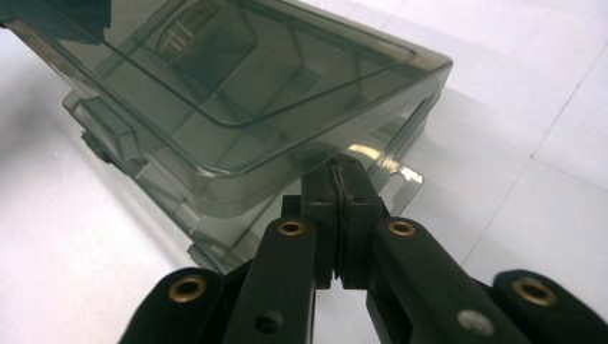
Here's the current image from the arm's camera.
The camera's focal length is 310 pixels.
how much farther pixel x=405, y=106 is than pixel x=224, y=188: 5.0 cm.
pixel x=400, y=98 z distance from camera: 13.6 cm.
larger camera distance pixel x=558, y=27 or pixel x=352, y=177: Pixel x=558, y=27.
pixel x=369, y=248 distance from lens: 7.9 cm.
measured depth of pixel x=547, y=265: 13.9 cm.
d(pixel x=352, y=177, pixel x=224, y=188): 3.9 cm.
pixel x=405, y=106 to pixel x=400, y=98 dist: 1.0 cm.
